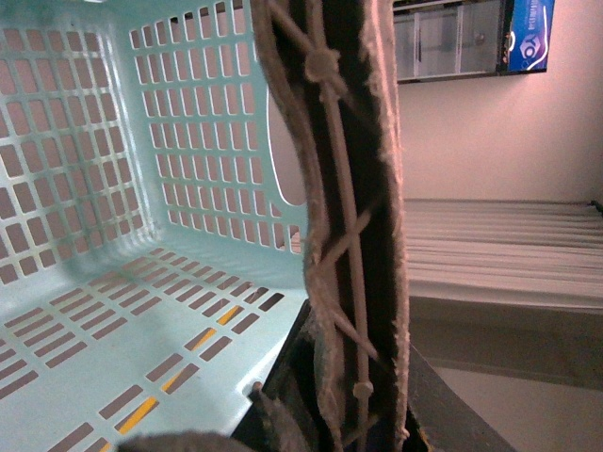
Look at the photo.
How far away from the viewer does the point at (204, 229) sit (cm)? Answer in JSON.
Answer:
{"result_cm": 35}
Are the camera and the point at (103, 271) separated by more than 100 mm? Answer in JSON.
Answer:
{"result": true}
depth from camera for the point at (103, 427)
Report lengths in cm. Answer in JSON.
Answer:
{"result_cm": 20}
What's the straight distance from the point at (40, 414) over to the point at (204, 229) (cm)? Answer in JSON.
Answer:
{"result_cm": 18}
